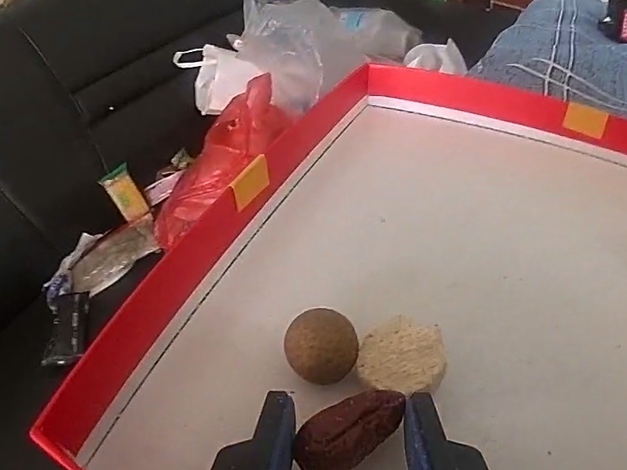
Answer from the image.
Turn the image a quarter turn anticlockwise: which of the round brown fruit located at column 321, row 346 or the dark brown date-like fruit located at column 347, row 444 is then nearer the right-hand edge? Return JSON. -> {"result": "the dark brown date-like fruit"}
Suppose the gripper picks items starting from the bottom of the frame and working up. Which of the dark brown date-like fruit located at column 347, row 444 or the round brown fruit located at column 321, row 346 does it pick second? Return JSON. -> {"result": "the round brown fruit"}
